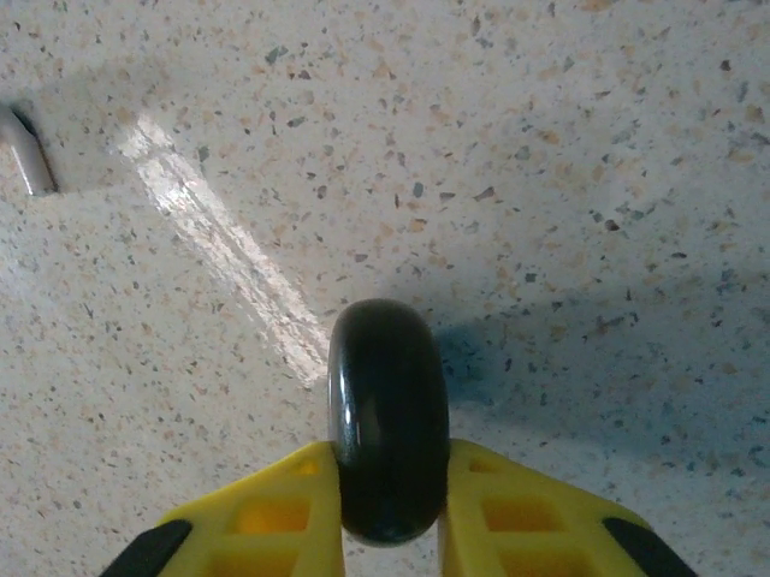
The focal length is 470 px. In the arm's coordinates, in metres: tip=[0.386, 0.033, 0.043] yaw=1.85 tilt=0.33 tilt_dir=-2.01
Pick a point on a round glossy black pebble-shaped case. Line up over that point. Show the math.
Round glossy black pebble-shaped case: pixel (388, 409)
Going straight down, the gripper lands at: (393, 468)
Error right in the image ~ 0.002 m
Error up in the image ~ 0.018 m
Image right, in the arm's axes = (cos(yaw), sin(yaw)) = (cos(1.85), sin(1.85)) = (-0.276, 0.961)
Image up, in the arm's axes = (-sin(yaw), cos(yaw)) = (-0.961, -0.276)
Move = error right * image right + error up * image up = 0.002 * (-0.276, 0.961) + 0.018 * (-0.961, -0.276) = (-0.018, -0.003) m
New position = tip + move = (0.386, 0.033) + (-0.018, -0.003) = (0.368, 0.030) m
Length of the move = sqrt((-0.018)**2 + (-0.003)**2) = 0.018 m
Already lined up (within 0.02 m)? 0.018 < 0.02, so yes
